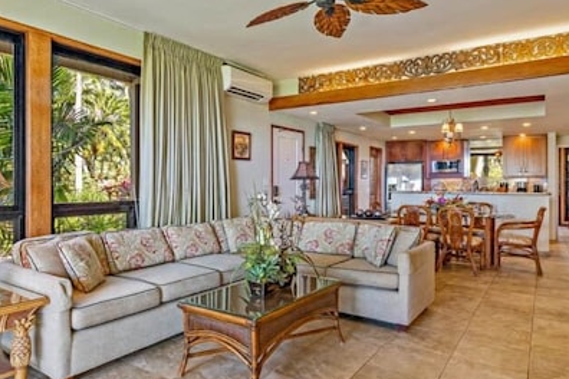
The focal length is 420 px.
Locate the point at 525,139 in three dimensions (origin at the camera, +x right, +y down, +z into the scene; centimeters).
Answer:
(521, -102, 971)

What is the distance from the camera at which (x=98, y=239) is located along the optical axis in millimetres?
3411

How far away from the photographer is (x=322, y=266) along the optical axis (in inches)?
154

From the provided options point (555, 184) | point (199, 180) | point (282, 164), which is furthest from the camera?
point (555, 184)

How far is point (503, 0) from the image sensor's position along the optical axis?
3866 millimetres

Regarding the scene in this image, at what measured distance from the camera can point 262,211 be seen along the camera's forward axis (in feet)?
10.3

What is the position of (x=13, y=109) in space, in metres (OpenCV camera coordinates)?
(-2.19, -0.63, 3.39)

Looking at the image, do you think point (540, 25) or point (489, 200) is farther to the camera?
point (489, 200)

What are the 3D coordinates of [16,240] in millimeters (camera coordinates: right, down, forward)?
(-2188, 418, 3309)

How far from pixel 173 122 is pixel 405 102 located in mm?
3193

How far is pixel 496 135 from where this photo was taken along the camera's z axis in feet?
32.2

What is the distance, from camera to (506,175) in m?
9.92

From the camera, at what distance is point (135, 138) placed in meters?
4.43

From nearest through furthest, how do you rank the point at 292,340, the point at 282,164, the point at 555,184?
the point at 292,340 → the point at 282,164 → the point at 555,184

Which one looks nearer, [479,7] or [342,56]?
[479,7]

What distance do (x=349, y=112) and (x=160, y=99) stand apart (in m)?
3.26

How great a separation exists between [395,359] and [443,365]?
0.31 m

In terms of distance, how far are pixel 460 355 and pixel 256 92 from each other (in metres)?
4.09

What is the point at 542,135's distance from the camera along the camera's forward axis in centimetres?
965

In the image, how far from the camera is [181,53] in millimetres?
4792

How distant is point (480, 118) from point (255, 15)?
5.42 m

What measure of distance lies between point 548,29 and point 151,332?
4709mm
